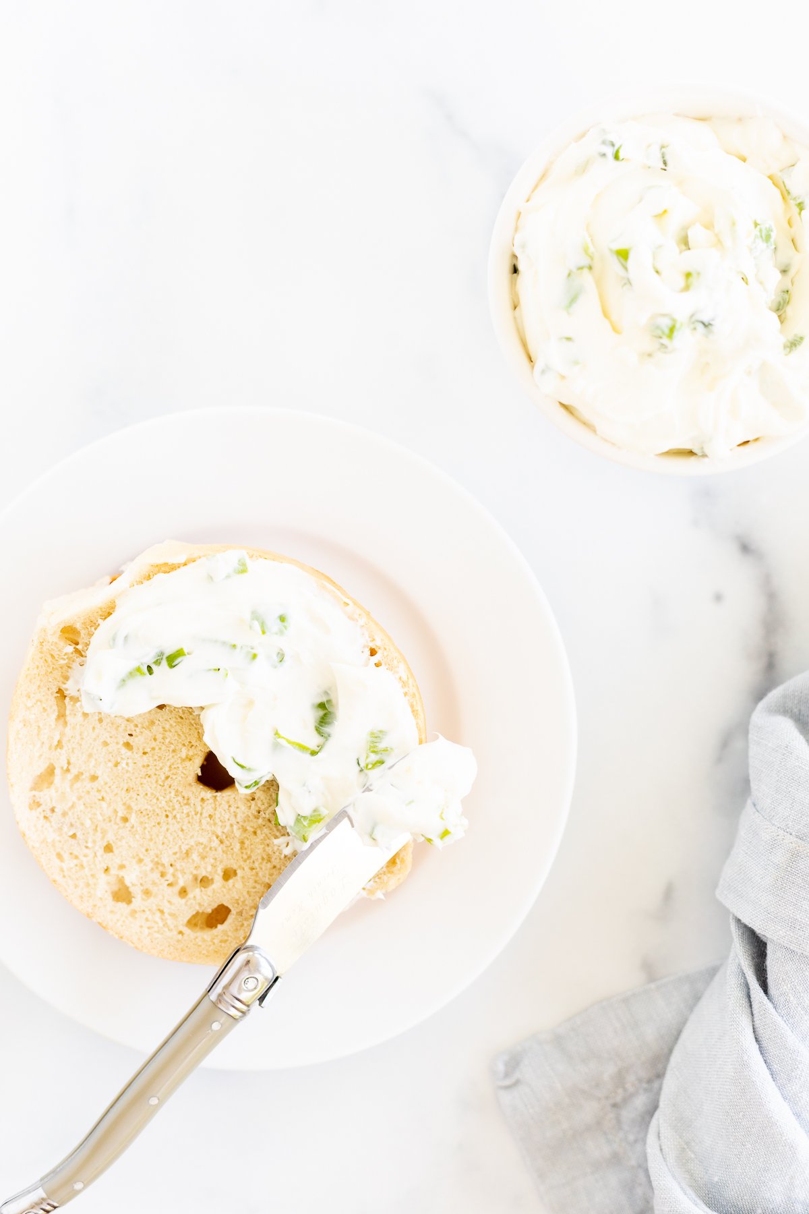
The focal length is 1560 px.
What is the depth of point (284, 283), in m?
0.431
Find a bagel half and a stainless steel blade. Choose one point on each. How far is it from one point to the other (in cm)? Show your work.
Bagel half: at (150, 789), depth: about 40.4 cm
Stainless steel blade: at (315, 890), depth: about 38.4 cm
Offset across the image: about 4.9 cm
Depth offset = 40.4 - 38.4 = 2.0 cm
Straight-line distance = sqrt(offset across the image^2 + depth offset^2) = sqrt(4.9^2 + 2.0^2) = 5.3 cm
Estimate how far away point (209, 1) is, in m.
0.428
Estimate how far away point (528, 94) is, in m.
0.431
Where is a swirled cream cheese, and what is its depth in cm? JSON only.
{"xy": [278, 696], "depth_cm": 37.6}
